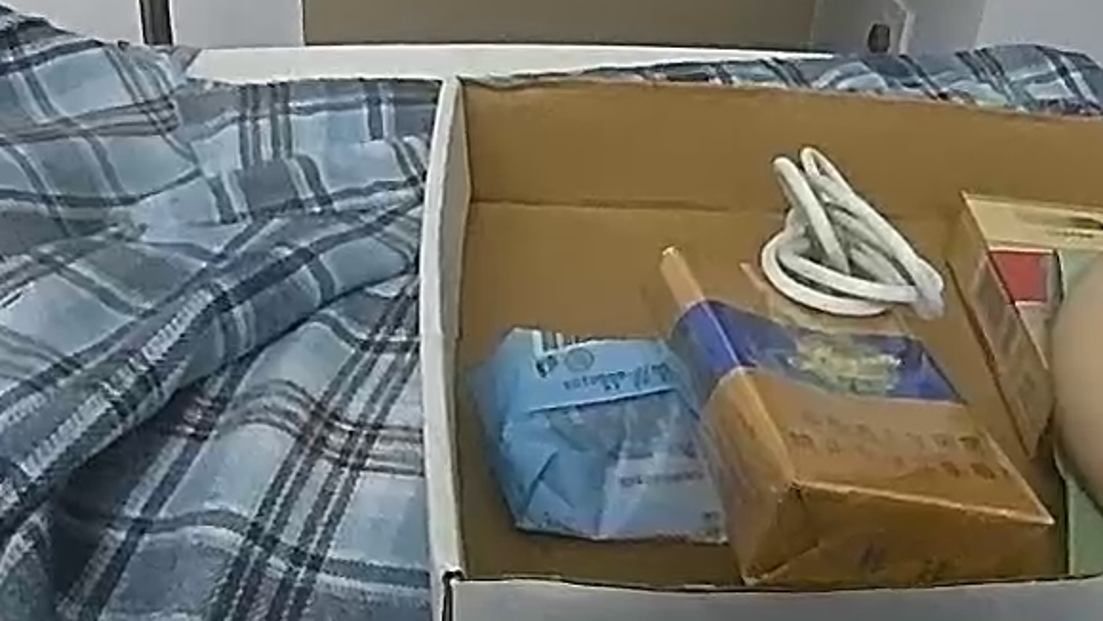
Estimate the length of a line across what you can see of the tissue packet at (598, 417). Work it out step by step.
True size ≈ 4.1 cm
Edges: (595, 538), (601, 340)
Apparent size = √((601 − 595)² + (538 − 340)²) = 198 px
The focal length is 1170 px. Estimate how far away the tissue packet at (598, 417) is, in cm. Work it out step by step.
Distance = focal length × true size / apparent size = 1170 × 4.1 / 198 = 24.2 cm
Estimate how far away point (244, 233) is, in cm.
31.2
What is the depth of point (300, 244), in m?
0.30
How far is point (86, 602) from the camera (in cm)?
21.5
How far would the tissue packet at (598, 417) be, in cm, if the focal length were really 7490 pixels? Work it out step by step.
Distance = focal length × true size / apparent size = 7490 × 4.1 / 198 = 155.1 cm
